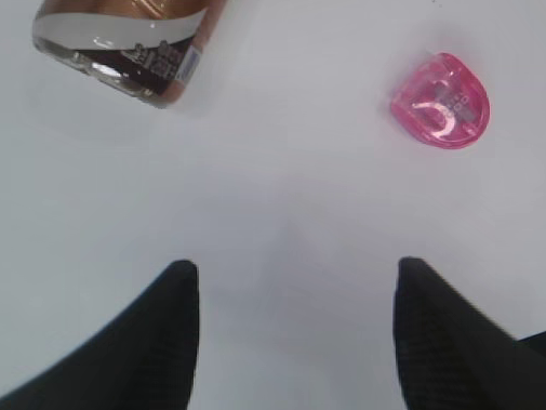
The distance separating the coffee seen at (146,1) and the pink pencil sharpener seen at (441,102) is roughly 13.4 cm.
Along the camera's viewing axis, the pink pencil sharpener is 24.0 cm out.
